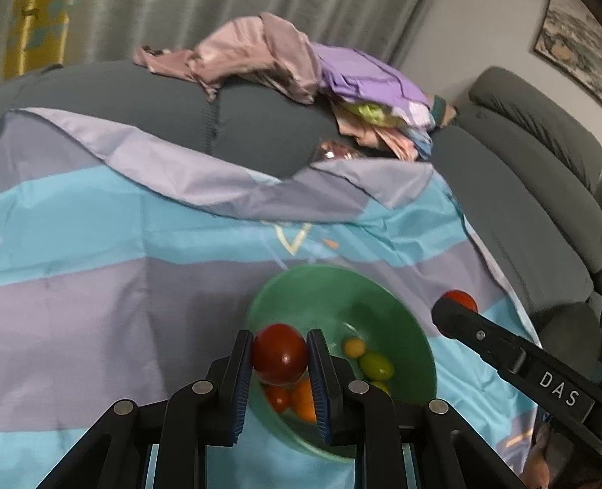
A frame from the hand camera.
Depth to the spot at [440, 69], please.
94.1 cm
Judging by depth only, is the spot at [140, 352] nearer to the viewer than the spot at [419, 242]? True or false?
true
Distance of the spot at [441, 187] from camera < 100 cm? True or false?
true
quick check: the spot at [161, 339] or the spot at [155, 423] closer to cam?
the spot at [155, 423]
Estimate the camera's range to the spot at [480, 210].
55.9 cm
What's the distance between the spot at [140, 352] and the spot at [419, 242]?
52.4 cm
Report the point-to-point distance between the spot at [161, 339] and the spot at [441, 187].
65.8 cm
